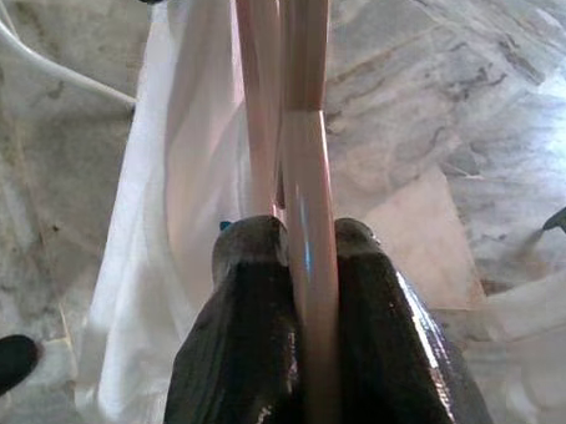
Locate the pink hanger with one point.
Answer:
(292,92)

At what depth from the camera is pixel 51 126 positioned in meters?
0.884

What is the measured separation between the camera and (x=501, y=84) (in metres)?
1.311

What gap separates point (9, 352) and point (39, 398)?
74 mm

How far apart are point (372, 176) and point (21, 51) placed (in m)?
0.660

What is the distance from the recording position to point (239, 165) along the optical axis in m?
0.166

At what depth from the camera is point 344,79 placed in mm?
1159

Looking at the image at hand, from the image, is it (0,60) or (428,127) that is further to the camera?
(428,127)

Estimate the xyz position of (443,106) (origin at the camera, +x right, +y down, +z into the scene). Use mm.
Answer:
(374, -245, 1199)

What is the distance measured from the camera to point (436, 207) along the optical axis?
1.020 meters

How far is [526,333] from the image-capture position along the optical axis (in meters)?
0.779

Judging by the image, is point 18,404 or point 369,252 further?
point 18,404

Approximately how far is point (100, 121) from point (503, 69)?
3.381 ft

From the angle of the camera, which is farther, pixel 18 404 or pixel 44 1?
pixel 44 1

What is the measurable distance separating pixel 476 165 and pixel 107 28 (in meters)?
0.841

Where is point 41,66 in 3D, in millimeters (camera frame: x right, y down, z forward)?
(-398, -239, 823)

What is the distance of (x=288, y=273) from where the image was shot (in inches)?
2.67

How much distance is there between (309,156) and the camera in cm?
7.1
